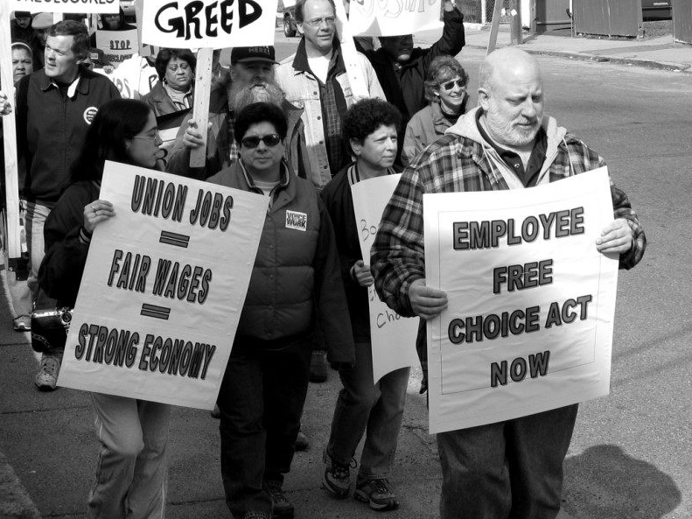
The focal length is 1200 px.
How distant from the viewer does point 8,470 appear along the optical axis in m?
4.10

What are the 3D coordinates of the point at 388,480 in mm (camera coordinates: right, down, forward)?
(189, 973, 5347)

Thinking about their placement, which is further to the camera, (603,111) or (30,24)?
(603,111)

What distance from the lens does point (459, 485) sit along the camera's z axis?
3.89 metres

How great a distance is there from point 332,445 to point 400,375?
0.43 meters

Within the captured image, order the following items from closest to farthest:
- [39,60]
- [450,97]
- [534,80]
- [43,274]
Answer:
[534,80]
[43,274]
[450,97]
[39,60]

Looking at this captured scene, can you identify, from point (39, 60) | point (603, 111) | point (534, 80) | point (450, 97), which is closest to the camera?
point (534, 80)

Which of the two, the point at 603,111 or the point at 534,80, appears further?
the point at 603,111

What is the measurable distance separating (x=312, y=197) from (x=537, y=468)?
154 centimetres

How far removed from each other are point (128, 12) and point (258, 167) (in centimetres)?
2233

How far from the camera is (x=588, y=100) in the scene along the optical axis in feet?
62.7

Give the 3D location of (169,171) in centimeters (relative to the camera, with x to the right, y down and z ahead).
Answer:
(-90, -45, 610)

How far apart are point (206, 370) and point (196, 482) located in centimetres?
102

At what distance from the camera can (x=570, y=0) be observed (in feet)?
116

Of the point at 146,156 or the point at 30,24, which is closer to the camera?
the point at 146,156

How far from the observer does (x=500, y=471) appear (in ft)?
12.9

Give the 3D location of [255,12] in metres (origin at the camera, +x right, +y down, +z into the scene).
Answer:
(-0.46, -1.26, 6.09)

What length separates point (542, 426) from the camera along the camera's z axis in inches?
158

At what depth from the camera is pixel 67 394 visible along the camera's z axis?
6696 mm

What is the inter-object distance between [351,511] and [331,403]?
1421 mm

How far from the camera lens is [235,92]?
6.37 meters

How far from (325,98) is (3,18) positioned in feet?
7.80

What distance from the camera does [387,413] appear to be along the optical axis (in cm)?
527
